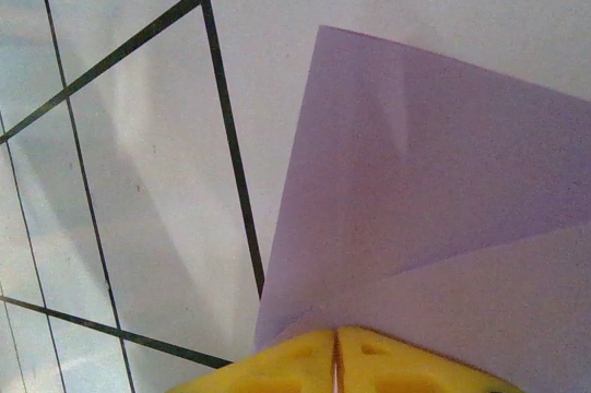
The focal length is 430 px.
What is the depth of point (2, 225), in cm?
27.6
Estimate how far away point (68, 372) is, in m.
0.236
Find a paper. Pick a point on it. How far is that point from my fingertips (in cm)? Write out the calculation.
Where the fingertips would meet: at (336, 350), depth ≈ 9.3 cm
Paper: at (479, 214), depth ≈ 6.9 cm
Forward = object depth − fingertip depth = 6.9 − 9.3 = -2.4 cm
Right of the fingertips ≈ 2.2 cm
Down from the fingertips ≈ -3.1 cm
Distance = √(forward² + right² + down²) = √((-2.4)² + 2.2² + (-3.1)²) = 4.5 cm
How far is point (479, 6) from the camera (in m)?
0.064
